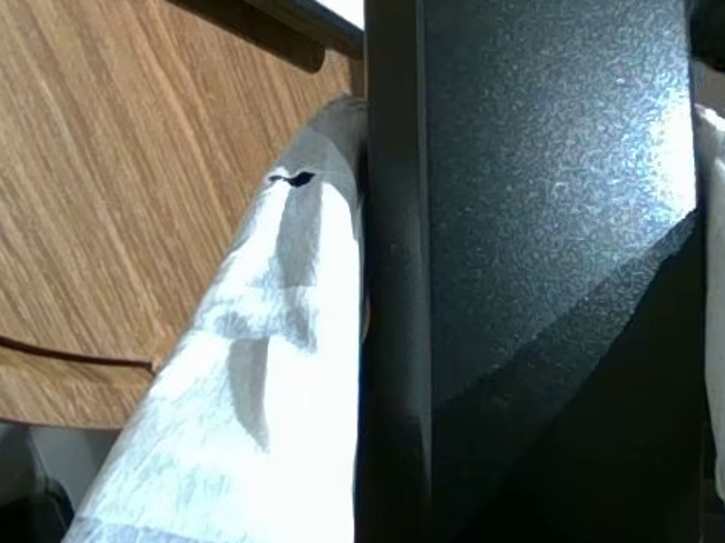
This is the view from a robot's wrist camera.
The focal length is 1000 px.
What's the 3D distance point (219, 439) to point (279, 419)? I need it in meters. 0.004 metres
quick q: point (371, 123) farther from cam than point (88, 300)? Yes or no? no
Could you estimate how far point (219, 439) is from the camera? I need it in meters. That's 0.073 metres.
